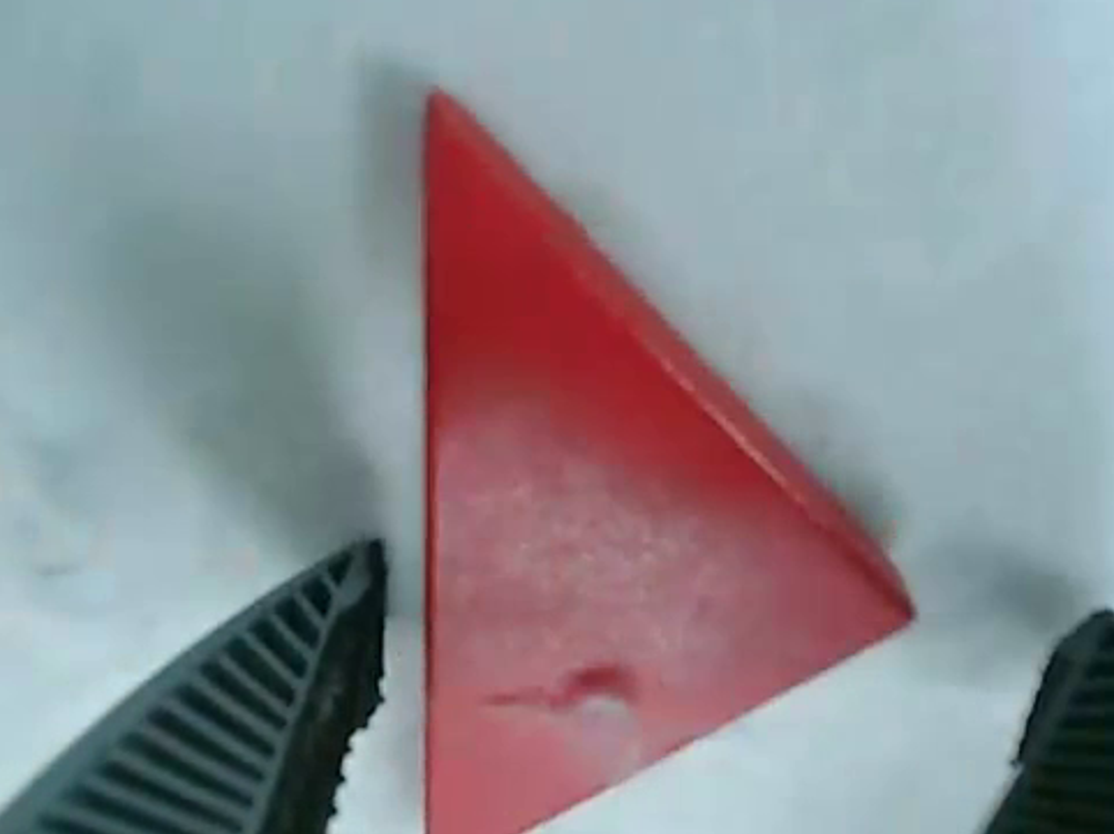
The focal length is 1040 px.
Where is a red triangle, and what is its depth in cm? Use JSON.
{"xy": [602, 532], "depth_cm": 10.4}
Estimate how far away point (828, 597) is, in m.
0.104
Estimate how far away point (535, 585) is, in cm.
10.8
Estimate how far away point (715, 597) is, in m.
0.105
